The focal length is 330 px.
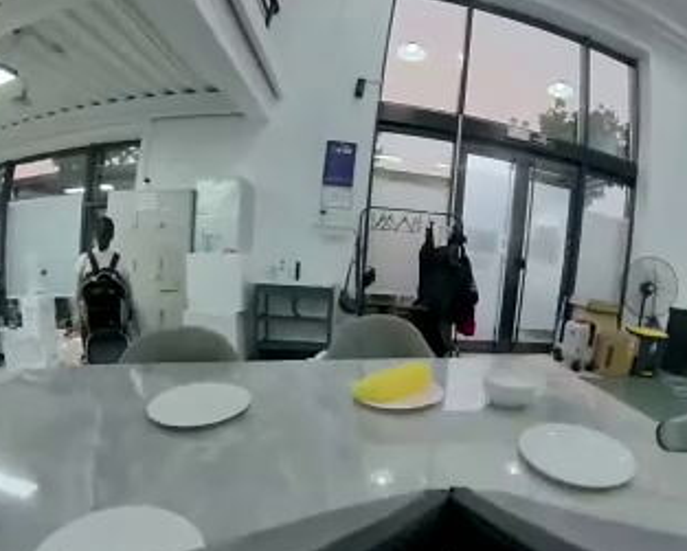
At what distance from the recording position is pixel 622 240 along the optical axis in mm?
3561

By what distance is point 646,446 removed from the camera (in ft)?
0.977

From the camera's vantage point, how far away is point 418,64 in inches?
142.98

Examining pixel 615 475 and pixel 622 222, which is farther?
pixel 622 222

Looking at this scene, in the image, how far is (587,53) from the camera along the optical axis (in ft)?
11.632

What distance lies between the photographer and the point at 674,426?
0.133 m

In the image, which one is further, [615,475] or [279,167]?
[279,167]

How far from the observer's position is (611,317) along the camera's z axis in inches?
117.60

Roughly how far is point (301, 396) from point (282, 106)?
3567 millimetres

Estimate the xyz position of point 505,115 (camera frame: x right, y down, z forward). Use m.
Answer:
(1.858, -2.054, 3.623)

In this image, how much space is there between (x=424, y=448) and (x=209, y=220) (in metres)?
3.163

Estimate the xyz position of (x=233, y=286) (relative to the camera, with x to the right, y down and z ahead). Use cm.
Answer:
(-95.8, 8.2, 298.7)

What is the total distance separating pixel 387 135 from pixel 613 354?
356.4 cm

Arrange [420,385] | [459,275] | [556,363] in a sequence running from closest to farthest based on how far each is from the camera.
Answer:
[420,385], [459,275], [556,363]

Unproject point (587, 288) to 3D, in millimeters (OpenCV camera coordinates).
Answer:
(3139, 79, 3563)

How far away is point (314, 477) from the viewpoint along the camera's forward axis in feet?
1.065

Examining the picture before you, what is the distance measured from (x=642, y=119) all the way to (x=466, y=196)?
10.034ft

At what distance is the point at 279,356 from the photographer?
3.331 meters

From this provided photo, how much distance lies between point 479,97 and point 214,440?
4368 mm

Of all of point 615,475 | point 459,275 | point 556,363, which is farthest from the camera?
point 556,363

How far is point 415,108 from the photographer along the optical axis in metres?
3.614

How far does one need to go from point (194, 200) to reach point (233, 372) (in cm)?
285.4

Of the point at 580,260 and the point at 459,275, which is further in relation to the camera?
the point at 580,260
